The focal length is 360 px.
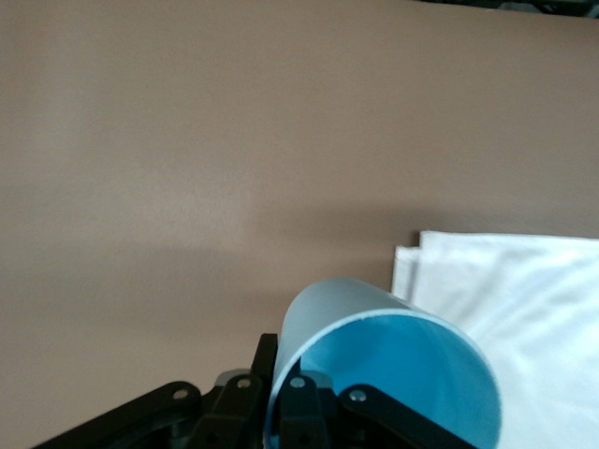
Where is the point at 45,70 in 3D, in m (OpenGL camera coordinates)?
(-0.210, 0.129, -0.294)

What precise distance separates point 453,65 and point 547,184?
129 mm

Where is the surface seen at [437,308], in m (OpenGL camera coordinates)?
(0.114, -0.067, -0.305)

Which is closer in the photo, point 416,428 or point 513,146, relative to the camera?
point 416,428

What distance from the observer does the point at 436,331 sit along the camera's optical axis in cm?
16.1

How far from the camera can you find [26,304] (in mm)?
298

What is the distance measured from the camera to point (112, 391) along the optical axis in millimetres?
302

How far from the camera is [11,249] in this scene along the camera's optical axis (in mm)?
296

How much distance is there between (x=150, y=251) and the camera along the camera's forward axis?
11.81 inches

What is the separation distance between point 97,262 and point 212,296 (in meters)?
0.099

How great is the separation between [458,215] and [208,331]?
232 millimetres

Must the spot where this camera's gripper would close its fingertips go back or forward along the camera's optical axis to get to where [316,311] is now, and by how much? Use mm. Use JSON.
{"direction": "back", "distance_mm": 19}

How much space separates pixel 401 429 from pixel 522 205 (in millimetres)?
276

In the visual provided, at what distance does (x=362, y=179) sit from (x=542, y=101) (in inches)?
6.60

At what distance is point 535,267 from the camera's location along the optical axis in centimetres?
30.6

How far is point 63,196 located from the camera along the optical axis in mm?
297

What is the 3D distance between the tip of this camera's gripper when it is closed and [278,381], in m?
0.050

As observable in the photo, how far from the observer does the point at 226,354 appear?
304mm

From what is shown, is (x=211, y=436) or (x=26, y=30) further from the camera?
(x=26, y=30)

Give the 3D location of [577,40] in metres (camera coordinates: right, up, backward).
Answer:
(0.234, 0.159, -0.306)

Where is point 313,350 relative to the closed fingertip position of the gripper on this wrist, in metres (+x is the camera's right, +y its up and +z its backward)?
(0.016, -0.003, -0.030)

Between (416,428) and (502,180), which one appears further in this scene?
(502,180)

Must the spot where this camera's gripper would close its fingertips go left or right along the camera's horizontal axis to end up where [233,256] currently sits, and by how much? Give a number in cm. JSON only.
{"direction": "left", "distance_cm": 4.7}

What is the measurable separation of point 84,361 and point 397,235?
0.282m

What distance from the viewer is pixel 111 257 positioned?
299 mm
